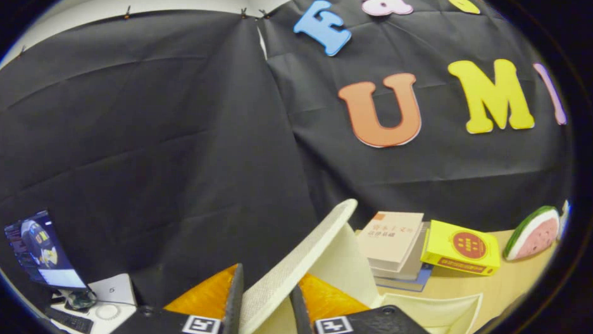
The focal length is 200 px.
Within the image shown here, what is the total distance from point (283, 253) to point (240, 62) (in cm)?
107.4

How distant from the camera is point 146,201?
59.5cm

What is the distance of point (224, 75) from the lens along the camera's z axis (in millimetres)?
790

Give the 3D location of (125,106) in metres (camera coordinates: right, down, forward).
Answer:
(-0.626, -0.275, 0.526)

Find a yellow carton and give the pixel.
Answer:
(461, 250)

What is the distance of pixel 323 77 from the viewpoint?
872mm

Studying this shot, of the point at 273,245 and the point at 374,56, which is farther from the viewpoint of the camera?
the point at 273,245

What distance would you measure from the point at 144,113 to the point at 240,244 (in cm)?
72.6

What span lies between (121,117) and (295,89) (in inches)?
32.17

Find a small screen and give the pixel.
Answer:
[39, 250]

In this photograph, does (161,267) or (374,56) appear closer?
(161,267)

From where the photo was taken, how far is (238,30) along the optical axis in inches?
32.69

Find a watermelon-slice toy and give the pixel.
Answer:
(533, 234)

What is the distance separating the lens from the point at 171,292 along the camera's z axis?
586 millimetres

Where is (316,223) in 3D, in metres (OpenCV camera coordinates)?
(0.104, 0.325, 0.997)

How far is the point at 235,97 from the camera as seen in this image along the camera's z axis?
817 mm

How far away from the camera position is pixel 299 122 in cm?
100.9

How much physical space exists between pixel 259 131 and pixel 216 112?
0.211 meters

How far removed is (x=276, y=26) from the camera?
91.6 centimetres

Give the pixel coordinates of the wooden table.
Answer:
[501,289]

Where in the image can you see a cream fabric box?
(435, 317)

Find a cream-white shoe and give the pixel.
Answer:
[299,253]
